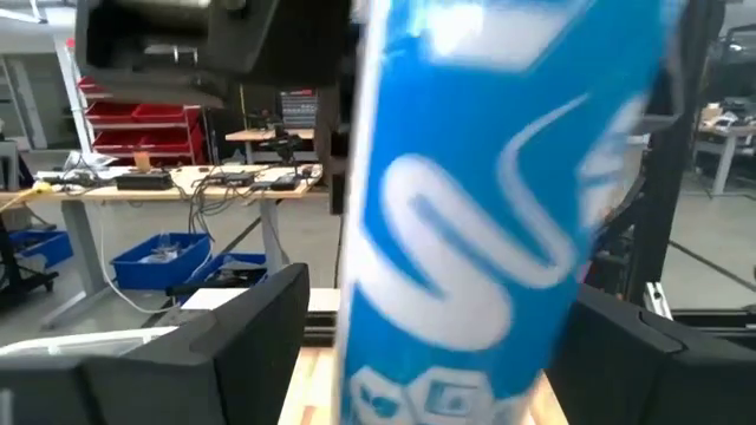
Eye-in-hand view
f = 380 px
What is the vertical displacement of the blurred blue tube at 496,202 from the gripper axis in the tool frame? Give it in mm. Roughly is fine. Tell me briefly.

I'd say 39 millimeters up.

I want to know how far the blurred blue tube at 496,202 is from the camera. Give it in mm. Roughly is fine. Use a full sentence.

The camera is 53 millimeters from the blurred blue tube at 496,202.

how much to nudge the hand left or right for the blurred blue tube at 496,202
Give it in mm. Roughly is fine. Tell me briefly.

It's 6 millimeters to the right.

